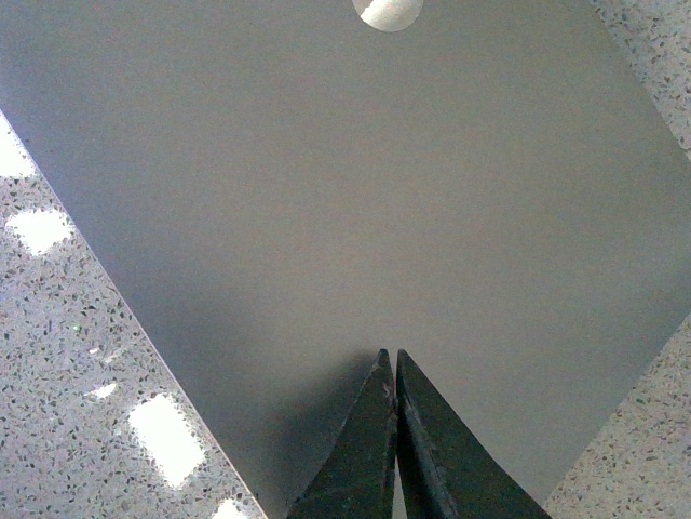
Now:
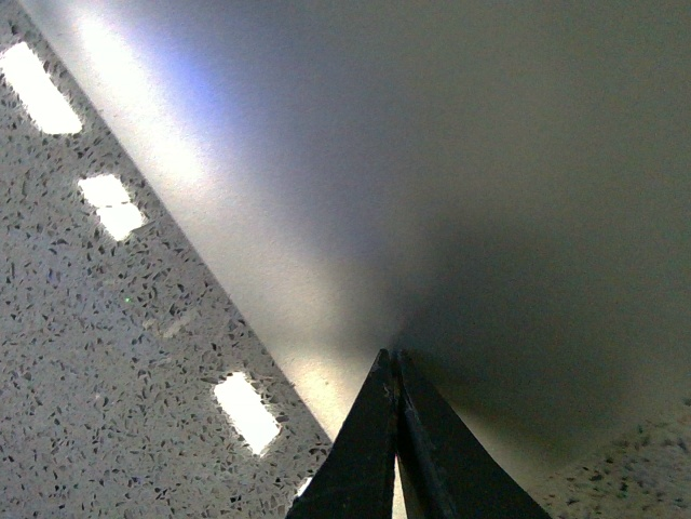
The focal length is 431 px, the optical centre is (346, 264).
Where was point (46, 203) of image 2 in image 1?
[83, 280]
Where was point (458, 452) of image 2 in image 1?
on the gripper
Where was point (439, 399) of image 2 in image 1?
on the gripper
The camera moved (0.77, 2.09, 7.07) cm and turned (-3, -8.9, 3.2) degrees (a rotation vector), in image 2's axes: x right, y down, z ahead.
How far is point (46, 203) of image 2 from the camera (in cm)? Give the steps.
In image 1: (83, 280)
Lens distortion: small
Without the rotation = (83, 280) rotated by (3, 8.9, -3.2) degrees = (168, 269)
Shift in x = 168 - 46 = 122 px
Pixels from centre = 168 - 346 = -178 px
Depth = (focal length * move right - pixels from centre * move ahead) / shift = (431 * 0.77 - (-178) * 7.07) / 122 = (331.87 - (-1258.46)) / 122 = 1590.33 / 122 = 13.0 cm
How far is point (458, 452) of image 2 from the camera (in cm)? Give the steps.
In image 1: it moves with the camera, so can't triangulate
Estimated depth: about 6.7 cm
